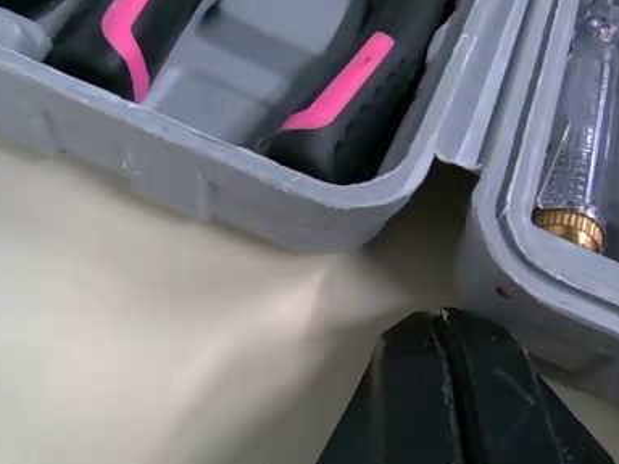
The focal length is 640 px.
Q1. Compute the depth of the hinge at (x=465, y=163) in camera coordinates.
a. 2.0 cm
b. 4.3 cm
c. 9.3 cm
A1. c

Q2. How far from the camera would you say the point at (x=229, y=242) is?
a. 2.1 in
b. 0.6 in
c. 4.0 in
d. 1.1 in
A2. c

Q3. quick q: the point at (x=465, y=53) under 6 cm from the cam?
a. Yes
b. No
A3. b

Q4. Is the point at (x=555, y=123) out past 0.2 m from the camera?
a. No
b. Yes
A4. a

